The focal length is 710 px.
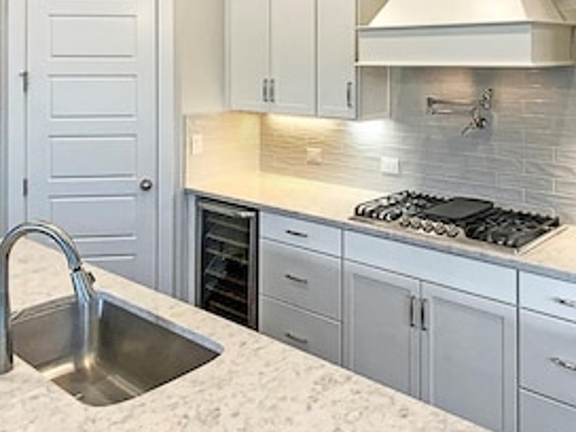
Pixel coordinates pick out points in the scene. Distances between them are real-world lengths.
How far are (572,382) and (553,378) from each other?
0.07m

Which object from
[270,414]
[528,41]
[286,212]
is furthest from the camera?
[286,212]

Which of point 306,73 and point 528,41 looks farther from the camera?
point 306,73

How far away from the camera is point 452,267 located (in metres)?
2.77

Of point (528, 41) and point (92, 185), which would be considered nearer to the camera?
point (528, 41)

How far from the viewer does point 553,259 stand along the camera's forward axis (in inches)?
99.3

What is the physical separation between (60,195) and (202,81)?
981 millimetres

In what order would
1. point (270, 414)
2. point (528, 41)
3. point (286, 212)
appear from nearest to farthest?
point (270, 414) → point (528, 41) → point (286, 212)

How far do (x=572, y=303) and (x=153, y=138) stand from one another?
2.37 meters

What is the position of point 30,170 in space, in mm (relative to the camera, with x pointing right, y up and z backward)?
(-1337, 248, -3821)

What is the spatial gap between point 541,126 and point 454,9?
665mm

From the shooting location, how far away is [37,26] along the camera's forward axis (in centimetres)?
374

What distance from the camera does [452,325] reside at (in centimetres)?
280

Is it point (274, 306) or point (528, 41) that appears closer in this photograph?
point (528, 41)

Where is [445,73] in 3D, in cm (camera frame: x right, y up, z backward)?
(78, 70, -339)

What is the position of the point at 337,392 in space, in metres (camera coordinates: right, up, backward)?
(0.11, -0.38, -1.56)

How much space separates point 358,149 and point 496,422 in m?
1.69

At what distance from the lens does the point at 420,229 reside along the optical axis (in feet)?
9.61

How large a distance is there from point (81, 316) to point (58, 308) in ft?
0.23

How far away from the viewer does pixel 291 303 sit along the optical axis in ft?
11.4

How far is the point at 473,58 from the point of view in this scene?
2.80 m

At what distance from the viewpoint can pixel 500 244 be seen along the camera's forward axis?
2653mm

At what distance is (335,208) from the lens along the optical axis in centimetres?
344
